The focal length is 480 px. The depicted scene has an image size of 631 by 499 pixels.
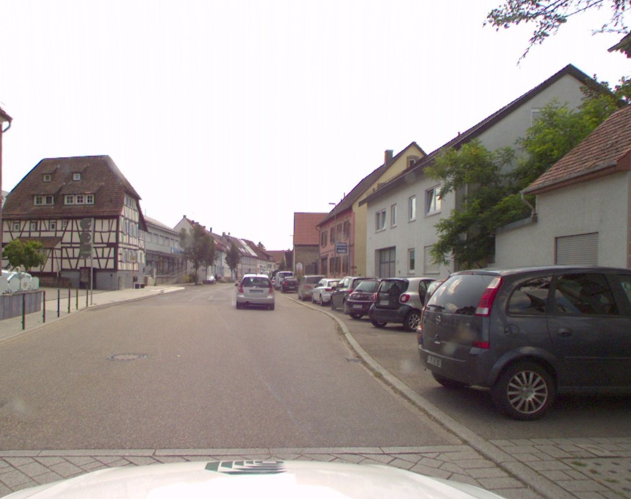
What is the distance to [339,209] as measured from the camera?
1880 inches

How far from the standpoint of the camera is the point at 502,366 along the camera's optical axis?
5445 millimetres

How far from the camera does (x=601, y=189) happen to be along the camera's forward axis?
1426cm

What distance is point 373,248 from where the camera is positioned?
3584 cm

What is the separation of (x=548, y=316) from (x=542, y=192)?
12146 mm

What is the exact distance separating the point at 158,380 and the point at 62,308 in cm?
1574

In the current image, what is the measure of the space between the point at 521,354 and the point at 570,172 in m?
11.7

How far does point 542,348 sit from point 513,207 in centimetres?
1475

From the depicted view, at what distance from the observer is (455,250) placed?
65.0ft

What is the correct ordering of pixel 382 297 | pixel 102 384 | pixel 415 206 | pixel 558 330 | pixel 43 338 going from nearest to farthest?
pixel 558 330
pixel 102 384
pixel 43 338
pixel 382 297
pixel 415 206

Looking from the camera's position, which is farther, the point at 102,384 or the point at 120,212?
the point at 120,212

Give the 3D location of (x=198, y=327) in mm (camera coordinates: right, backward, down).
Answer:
(-3512, -13688, 2263)

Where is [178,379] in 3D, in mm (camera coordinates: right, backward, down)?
(-2029, -6740, 1891)

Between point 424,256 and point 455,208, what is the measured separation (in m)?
3.93

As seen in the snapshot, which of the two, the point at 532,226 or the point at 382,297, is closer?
the point at 382,297

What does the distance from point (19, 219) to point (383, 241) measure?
32460 millimetres

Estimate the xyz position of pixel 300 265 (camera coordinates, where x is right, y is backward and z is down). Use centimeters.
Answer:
(-272, -7159, 245)

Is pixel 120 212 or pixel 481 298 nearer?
pixel 481 298

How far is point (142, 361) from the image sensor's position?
318 inches

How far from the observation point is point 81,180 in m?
42.5

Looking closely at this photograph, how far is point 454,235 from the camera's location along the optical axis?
798 inches

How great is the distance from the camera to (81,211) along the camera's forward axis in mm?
40282

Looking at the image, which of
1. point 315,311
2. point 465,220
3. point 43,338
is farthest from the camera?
point 315,311
